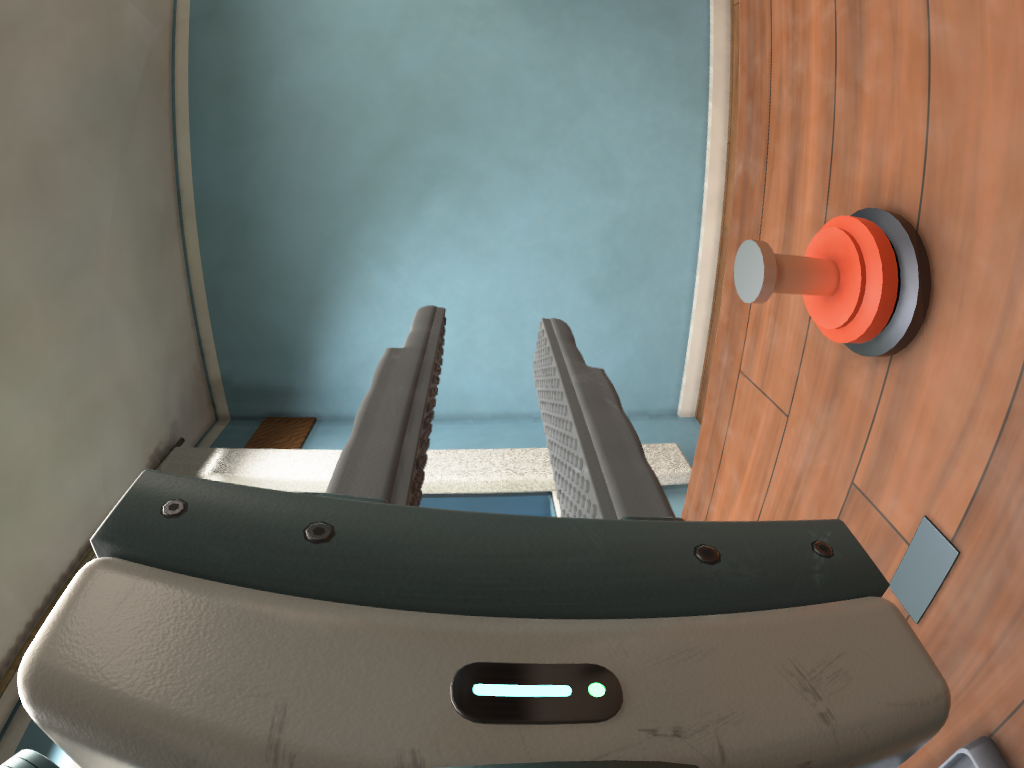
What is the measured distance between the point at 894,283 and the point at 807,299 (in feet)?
0.27

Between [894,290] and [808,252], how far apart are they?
84 mm

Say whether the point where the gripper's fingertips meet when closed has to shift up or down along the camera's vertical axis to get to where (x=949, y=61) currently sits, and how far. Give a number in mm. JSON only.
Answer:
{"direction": "up", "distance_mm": 200}

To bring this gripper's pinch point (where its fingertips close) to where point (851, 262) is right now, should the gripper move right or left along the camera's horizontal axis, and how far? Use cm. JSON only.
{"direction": "right", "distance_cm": 24.3}

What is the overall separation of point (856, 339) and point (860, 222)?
84 mm

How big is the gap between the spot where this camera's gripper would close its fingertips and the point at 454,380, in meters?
2.45

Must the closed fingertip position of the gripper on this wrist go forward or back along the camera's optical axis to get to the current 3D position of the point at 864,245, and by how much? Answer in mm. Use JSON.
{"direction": "forward", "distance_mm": 90}

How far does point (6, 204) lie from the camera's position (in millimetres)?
1040

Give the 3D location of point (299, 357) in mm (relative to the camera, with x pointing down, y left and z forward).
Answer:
(-135, 1084, 2535)

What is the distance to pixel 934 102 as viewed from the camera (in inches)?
9.61

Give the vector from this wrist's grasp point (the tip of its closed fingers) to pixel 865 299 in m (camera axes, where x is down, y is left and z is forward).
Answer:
(-0.041, -0.250, 0.093)

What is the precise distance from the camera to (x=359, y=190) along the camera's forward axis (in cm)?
221.9

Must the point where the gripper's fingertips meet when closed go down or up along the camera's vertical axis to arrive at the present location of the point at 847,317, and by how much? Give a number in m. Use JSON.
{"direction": "up", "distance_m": 0.029}

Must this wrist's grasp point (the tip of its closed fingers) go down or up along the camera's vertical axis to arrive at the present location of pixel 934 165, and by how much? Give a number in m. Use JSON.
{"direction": "up", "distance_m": 0.134}

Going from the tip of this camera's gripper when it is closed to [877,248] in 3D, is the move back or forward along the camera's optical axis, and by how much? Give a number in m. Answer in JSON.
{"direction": "forward", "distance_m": 0.081}

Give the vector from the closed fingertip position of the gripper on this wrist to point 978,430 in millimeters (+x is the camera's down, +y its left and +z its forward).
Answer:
(47, -305, 34)

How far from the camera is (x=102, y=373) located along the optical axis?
164.4 cm

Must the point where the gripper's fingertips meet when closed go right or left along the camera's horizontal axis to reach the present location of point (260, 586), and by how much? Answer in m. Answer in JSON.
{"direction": "left", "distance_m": 0.024}

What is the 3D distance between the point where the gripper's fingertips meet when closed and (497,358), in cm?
240.1

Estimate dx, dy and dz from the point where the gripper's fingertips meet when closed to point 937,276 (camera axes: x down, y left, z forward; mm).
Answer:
(-57, -301, 67)
